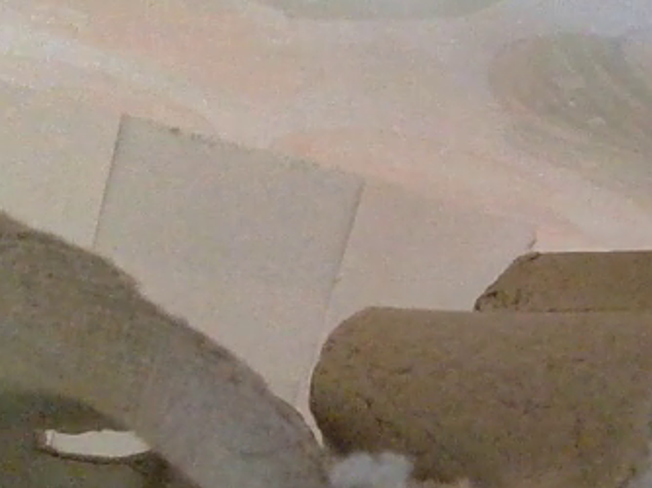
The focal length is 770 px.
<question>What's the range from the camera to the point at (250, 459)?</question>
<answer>Roughly 5.5cm.</answer>
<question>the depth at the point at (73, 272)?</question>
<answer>Estimated at 5.9cm.</answer>
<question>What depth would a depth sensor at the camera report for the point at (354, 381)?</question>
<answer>Approximately 7.7cm.</answer>
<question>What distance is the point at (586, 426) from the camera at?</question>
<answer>About 6.2cm.</answer>
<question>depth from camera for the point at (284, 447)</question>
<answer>Roughly 5.5cm from the viewpoint.</answer>
